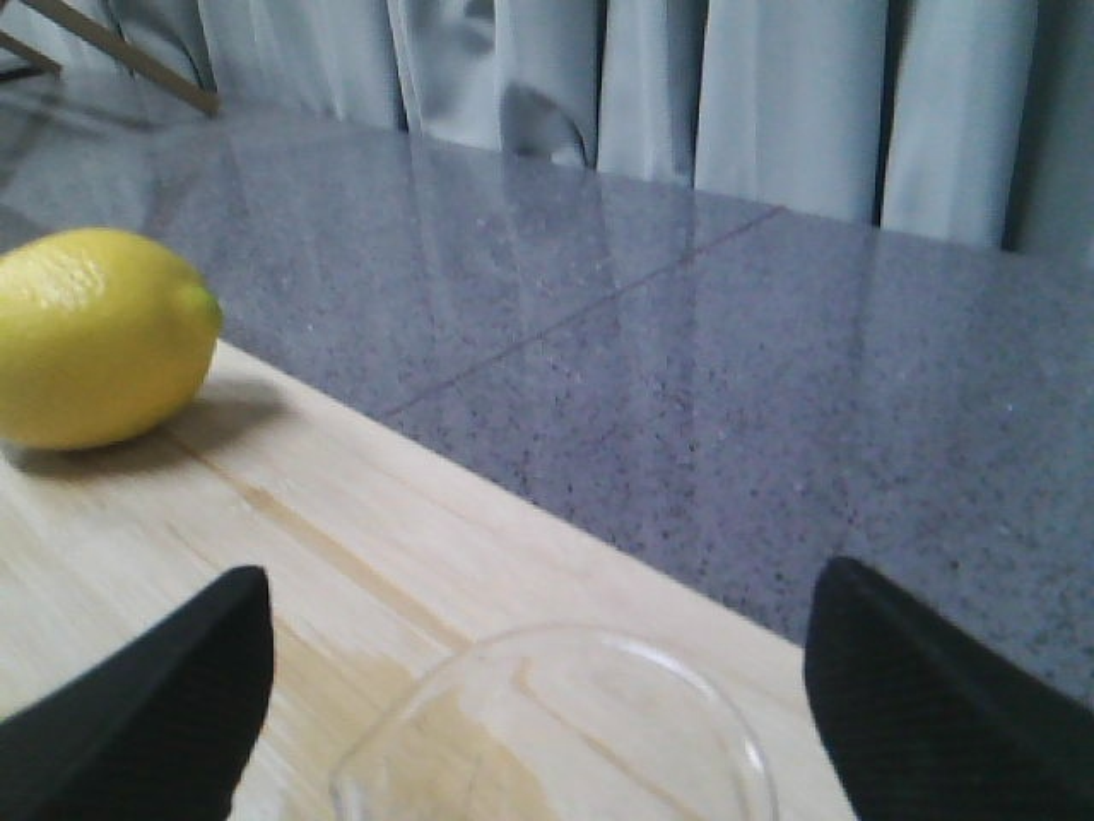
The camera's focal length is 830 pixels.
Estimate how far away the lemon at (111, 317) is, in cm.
25.4
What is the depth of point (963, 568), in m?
0.233
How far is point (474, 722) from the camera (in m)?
0.176
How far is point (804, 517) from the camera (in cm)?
25.7
